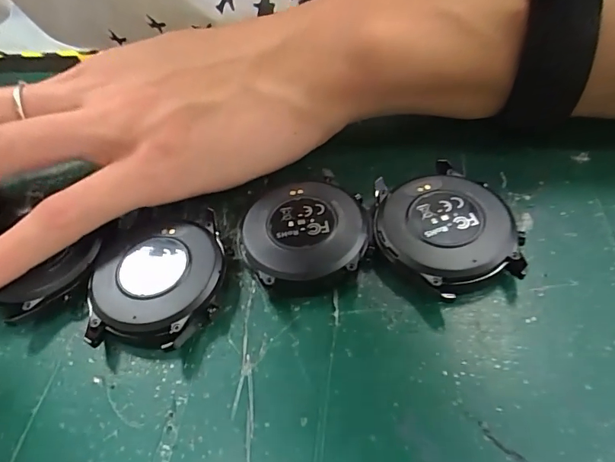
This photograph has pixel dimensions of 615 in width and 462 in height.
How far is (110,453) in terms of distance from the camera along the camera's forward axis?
12.2cm

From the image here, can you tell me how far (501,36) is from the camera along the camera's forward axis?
0.488 ft

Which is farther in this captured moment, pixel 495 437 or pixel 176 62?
pixel 176 62

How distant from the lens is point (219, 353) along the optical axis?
0.139 m

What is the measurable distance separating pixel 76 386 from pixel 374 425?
0.089 meters

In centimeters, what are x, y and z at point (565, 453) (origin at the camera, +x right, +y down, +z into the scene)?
(6.3, 5.5, 11.2)

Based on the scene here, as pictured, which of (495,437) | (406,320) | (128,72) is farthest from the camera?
(128,72)

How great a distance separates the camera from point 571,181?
0.548ft

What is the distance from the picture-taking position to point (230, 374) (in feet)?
0.440

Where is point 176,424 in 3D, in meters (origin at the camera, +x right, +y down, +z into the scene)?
(-0.036, 0.054, 0.126)

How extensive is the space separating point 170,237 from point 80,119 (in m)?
0.051

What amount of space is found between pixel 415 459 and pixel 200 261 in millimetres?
85

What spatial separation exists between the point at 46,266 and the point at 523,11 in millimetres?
180

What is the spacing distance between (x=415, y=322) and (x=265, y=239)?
56 mm

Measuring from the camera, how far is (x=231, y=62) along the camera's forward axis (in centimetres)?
16.4

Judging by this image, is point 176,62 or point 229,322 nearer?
point 229,322

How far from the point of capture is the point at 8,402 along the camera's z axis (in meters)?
0.135

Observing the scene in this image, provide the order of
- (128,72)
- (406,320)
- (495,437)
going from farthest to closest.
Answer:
(128,72), (406,320), (495,437)

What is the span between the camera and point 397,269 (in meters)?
0.143

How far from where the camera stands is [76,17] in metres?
0.311

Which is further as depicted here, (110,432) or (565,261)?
(565,261)

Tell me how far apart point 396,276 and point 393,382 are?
3.3 cm

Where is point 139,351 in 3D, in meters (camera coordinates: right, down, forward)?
(-0.053, 0.037, 0.141)
